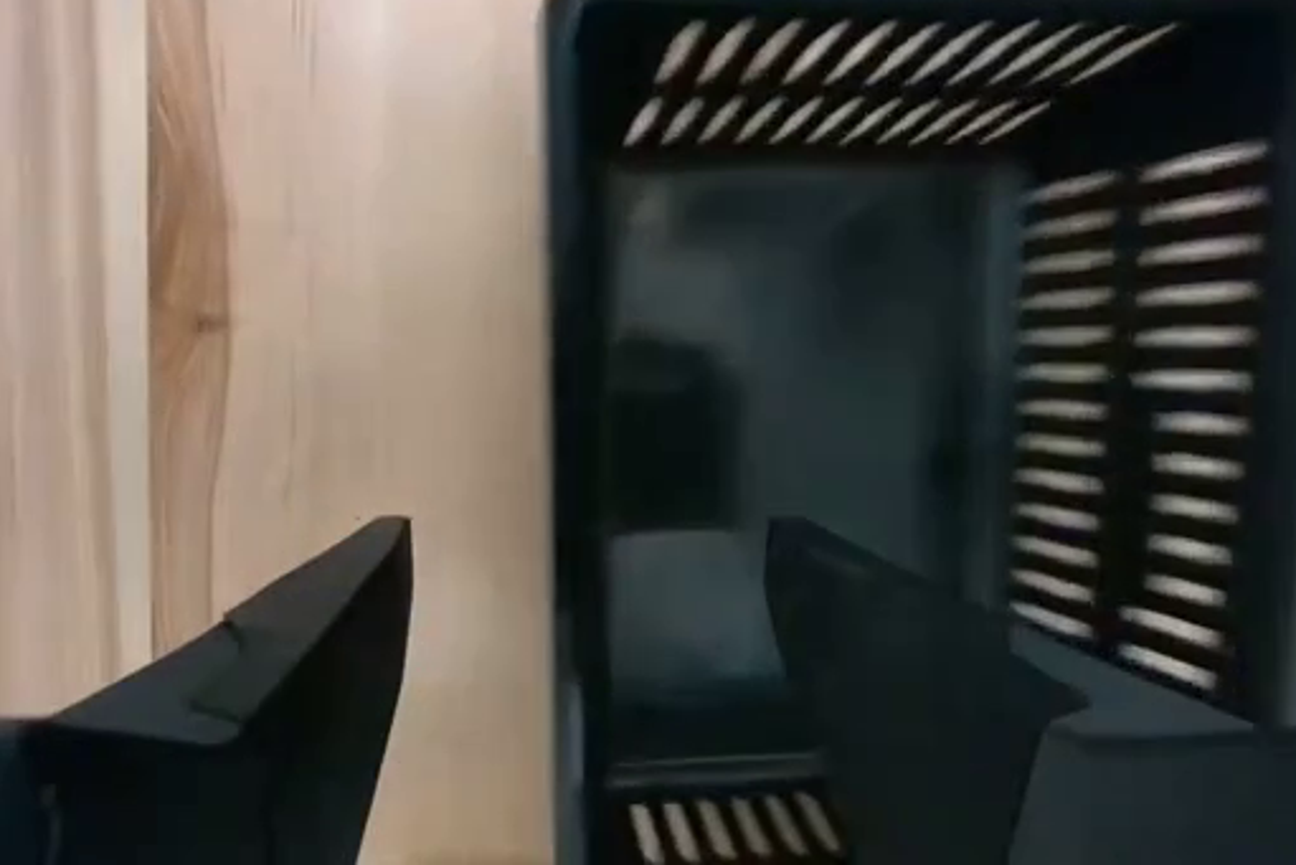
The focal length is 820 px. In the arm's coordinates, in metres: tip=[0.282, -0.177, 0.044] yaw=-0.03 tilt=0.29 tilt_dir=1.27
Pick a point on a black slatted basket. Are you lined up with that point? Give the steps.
Black slatted basket: pixel (942, 201)
Going straight down, the gripper lands at: (554, 487)
Gap right in the image ≈ 0.083 m
Gap up in the image ≈ 0.061 m
Image right, in the arm's axes = (cos(yaw), sin(yaw)) = (cos(-0.03), sin(-0.03)) = (1.000, -0.030)
Image up, in the arm's axes = (-sin(yaw), cos(yaw)) = (0.030, 1.000)
Move = gap right * image right + gap up * image up = 0.083 * (1.000, -0.030) + 0.061 * (0.030, 1.000) = (0.085, 0.059) m
Target = tip + move = (0.282, -0.177) + (0.085, 0.059) = (0.367, -0.118) m
Distance to move = sqrt(0.085^2 + 0.059^2) = 0.103 m
Lined up (within 0.02 m)? 0.103 >= 0.02, so no
